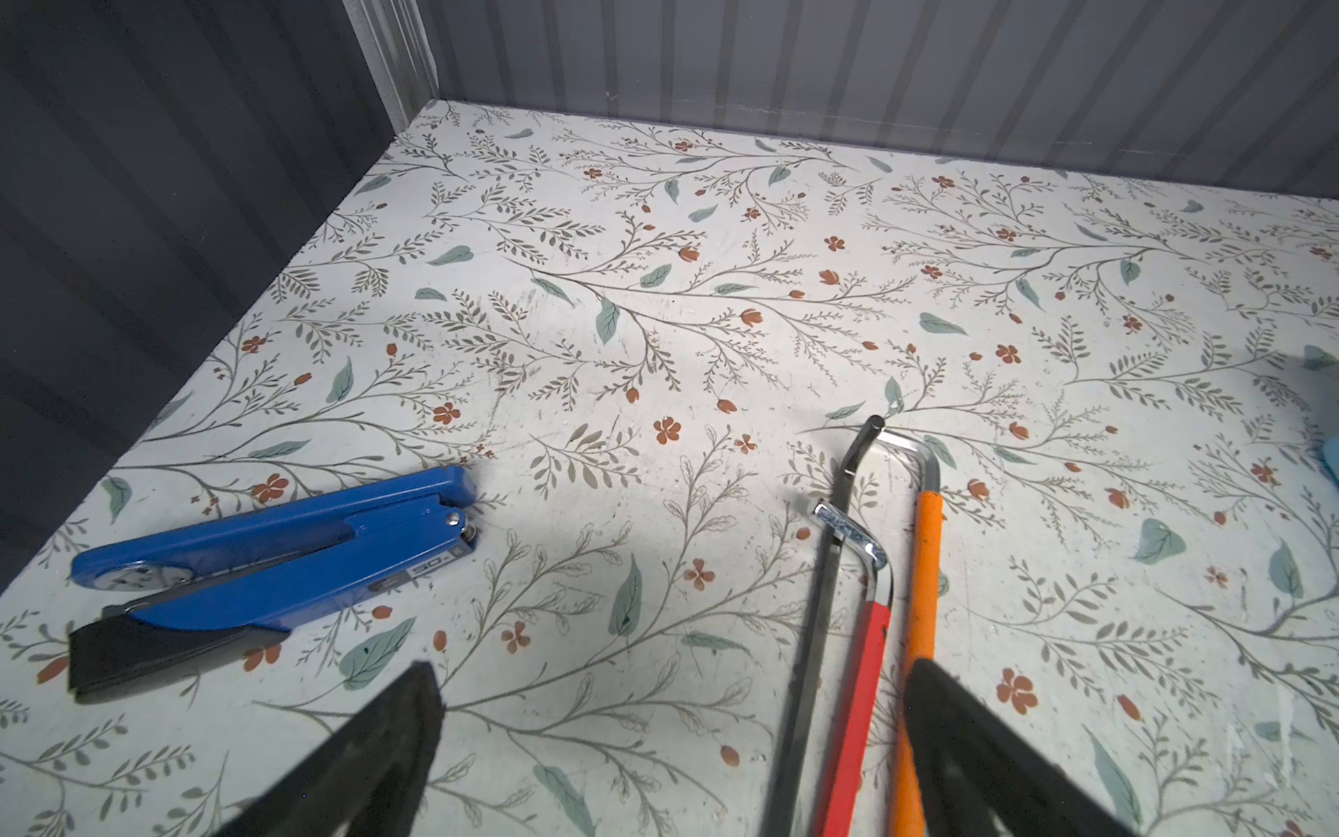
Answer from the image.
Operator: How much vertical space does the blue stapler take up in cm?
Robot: Around 3.4 centimetres
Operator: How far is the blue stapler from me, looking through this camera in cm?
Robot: Around 19.2 centimetres
